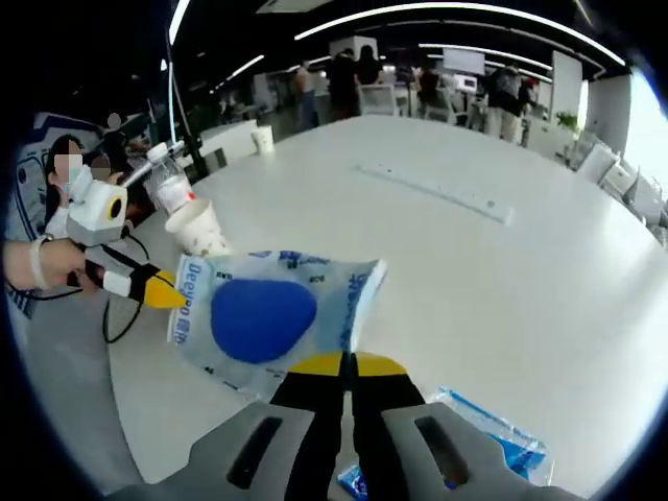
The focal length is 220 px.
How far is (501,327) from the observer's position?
158mm

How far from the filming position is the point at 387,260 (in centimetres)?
23.6

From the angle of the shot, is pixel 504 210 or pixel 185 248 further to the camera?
pixel 504 210

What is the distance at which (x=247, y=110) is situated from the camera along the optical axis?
3.508 m

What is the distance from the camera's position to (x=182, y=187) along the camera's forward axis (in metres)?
0.242

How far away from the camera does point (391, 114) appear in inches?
89.12

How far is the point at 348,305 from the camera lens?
0.512 ft

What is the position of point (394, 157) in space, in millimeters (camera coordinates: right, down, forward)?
(113, -220, 456)

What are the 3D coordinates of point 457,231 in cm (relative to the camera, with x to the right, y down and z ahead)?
(14.6, -3.0, 25.7)

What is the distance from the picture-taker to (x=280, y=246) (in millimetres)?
274

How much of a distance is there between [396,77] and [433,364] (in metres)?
3.564

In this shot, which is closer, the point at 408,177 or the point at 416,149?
the point at 408,177

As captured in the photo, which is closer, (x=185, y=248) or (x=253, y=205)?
(x=185, y=248)

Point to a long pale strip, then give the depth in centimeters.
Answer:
(433, 191), 33.2 centimeters

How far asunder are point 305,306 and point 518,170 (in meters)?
0.567

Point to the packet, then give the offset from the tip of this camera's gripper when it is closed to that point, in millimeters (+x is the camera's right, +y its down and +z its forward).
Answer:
[265,319], offset (-76, -2, 41)

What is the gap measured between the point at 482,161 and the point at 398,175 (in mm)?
256

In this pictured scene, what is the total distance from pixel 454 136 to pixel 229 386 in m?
0.816

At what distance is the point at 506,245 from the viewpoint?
22.8cm
